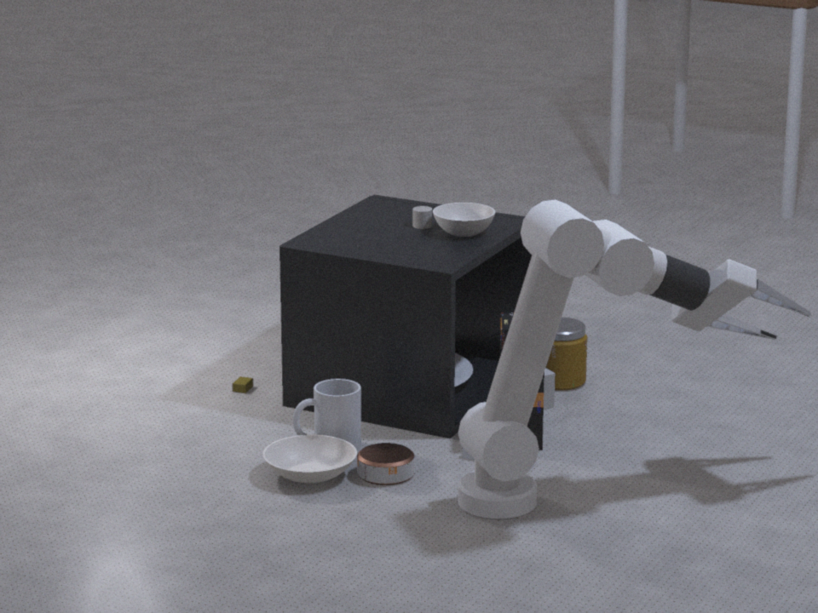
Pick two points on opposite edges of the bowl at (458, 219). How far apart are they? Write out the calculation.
Real size ≈ 8.7 cm
Edges: (436, 219), (492, 219)
Size in pixels = 492 − 436 = 56 px
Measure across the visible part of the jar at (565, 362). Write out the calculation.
Real size ≈ 12.0 cm
Edges: (564, 390), (568, 317)
Size in pixels = √((568 − 564)² + (390 − 317)²) = 73 px
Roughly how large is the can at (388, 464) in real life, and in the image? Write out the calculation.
Real size ≈ 8.4 cm
Edges: (357, 464), (414, 464)
Size in pixels = 414 − 357 = 57 px
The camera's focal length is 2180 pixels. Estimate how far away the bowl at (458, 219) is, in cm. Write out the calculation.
Depth = focal length × real size / size in pixels = 2180 × 8.7 / 56 = 338.7 cm
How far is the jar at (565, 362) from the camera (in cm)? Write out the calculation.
Depth = focal length × real size / size in pixels = 2180 × 12.0 / 73 = 358.4 cm
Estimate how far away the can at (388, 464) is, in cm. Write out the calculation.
Depth = focal length × real size / size in pixels = 2180 × 8.4 / 57 = 321.3 cm
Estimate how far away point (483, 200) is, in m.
4.57
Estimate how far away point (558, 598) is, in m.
2.86
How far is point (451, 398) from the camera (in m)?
3.34
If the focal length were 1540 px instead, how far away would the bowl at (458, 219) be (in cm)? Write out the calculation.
Depth = focal length × real size / size in pixels = 1540 × 8.7 / 56 = 239.2 cm
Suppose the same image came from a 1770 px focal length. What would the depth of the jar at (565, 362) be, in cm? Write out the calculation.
Depth = focal length × real size / size in pixels = 1770 × 12.0 / 73 = 291.0 cm
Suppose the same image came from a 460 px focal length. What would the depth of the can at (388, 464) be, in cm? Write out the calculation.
Depth = focal length × real size / size in pixels = 460 × 8.4 / 57 = 67.8 cm
